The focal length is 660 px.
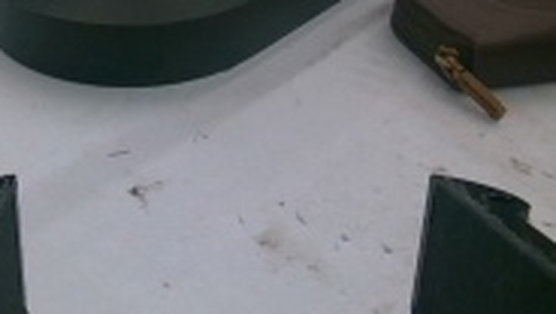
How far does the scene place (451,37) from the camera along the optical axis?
0.298 metres

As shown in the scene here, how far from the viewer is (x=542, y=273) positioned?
0.278 ft

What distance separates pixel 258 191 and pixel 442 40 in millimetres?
116

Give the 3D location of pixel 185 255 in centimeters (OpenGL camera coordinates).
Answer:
(-3.1, -3.2, -21.4)

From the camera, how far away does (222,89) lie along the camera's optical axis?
0.945 ft

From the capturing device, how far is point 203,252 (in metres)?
0.216

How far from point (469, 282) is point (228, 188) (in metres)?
0.147

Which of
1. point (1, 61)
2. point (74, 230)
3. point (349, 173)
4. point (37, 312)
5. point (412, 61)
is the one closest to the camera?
point (37, 312)

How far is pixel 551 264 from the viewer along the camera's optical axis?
8.5 cm

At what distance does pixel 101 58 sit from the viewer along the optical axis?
0.889 feet

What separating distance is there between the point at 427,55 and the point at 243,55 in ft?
0.267

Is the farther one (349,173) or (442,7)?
(442,7)

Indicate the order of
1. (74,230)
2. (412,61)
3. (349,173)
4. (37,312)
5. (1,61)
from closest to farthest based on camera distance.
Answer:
(37,312), (74,230), (349,173), (1,61), (412,61)

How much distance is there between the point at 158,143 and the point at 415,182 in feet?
0.320

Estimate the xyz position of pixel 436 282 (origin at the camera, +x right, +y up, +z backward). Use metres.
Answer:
(0.026, -0.022, -0.117)

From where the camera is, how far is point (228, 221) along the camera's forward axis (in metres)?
0.227

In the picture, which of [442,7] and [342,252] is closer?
[342,252]

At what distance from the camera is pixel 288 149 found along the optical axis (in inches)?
10.30

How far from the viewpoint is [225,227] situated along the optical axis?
0.226m

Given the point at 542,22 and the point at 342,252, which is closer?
the point at 342,252

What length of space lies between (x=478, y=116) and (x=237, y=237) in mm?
125

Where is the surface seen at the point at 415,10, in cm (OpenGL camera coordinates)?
(5.9, 6.4, -31.3)
